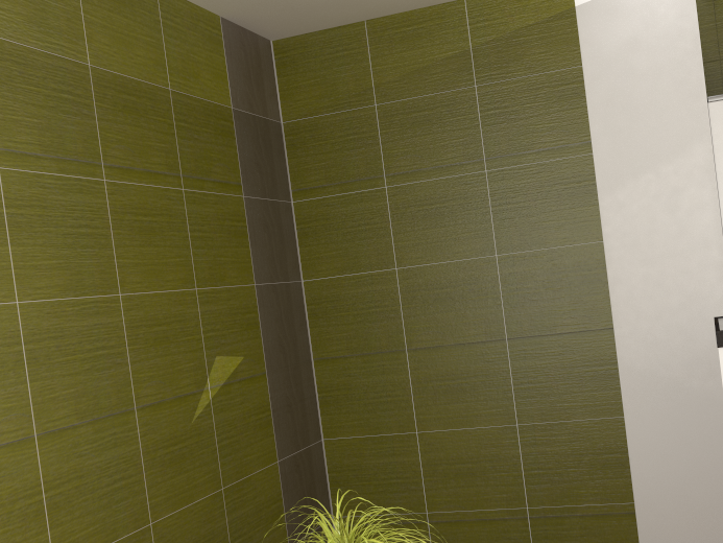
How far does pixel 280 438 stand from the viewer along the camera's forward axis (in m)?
4.40

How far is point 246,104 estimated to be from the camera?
14.9 ft

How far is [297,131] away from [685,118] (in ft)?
6.35

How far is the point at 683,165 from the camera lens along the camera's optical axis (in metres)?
4.18

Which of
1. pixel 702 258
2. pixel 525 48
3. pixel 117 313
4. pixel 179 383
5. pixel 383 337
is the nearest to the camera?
pixel 117 313

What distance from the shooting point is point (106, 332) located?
3300 mm

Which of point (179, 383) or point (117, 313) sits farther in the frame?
point (179, 383)

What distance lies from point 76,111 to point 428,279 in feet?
6.41

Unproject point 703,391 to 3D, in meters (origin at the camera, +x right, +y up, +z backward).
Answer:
(1.58, -0.55, -4.17)

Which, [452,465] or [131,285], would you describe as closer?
[131,285]

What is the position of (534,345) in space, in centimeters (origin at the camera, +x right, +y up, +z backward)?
(84, -36, -444)

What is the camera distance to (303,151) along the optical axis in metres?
4.85

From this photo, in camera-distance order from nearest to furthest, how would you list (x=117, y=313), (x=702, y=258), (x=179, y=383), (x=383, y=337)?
(x=117, y=313)
(x=179, y=383)
(x=702, y=258)
(x=383, y=337)

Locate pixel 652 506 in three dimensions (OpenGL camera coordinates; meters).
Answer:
(1.38, -1.11, -4.26)

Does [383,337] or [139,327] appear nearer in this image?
[139,327]

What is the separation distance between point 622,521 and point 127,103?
9.49 feet

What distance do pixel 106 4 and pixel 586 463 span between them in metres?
2.90

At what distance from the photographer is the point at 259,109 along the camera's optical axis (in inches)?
184

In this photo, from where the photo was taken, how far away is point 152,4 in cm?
387

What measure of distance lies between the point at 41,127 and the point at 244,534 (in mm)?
1892

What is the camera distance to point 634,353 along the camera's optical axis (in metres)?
4.28

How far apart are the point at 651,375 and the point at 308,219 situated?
1898 millimetres

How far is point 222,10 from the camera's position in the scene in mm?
4336
